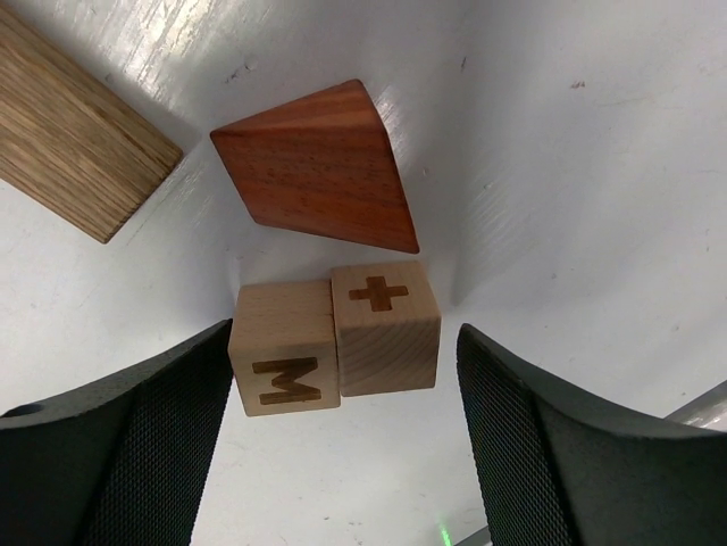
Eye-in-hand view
Give the depth of the surface at <337, 199> relative to the camera. Round it.
Answer:
4 in
Give the depth of the surface at <553, 481> relative to the camera. Round it.
Answer:
3 in
Give the depth of the surface at <52, 342> relative to the camera. Round it.
Answer:
6 in
Give the depth of the surface at <40, 357> relative to the camera. Round it.
Answer:
6 in
